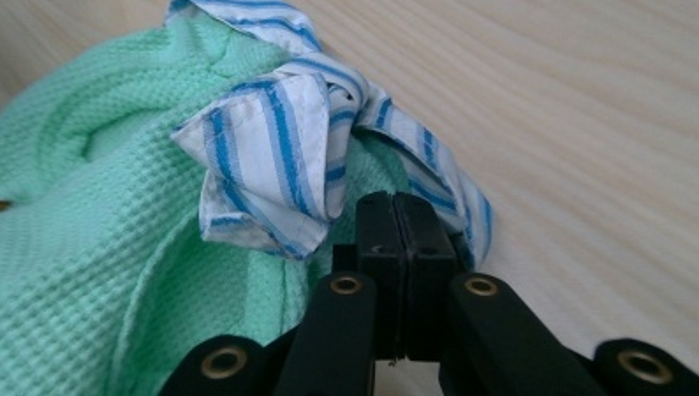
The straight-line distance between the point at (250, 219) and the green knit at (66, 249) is four centimetres.
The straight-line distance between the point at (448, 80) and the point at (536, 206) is six centimetres.
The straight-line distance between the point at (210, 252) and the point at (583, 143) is thirteen centimetres.
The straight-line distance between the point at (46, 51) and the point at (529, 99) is twenty centimetres.
